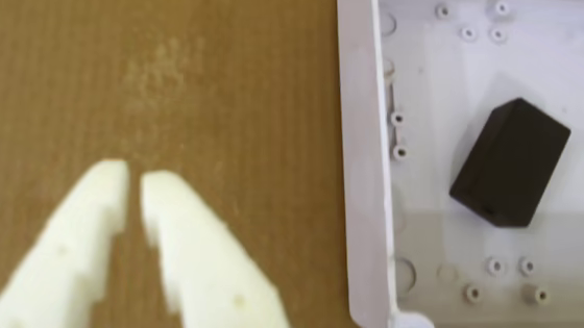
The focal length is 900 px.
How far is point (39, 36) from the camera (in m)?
0.252
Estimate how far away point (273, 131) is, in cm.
25.6
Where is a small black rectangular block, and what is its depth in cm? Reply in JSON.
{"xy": [511, 161], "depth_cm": 24.5}
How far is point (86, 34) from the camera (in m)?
0.253
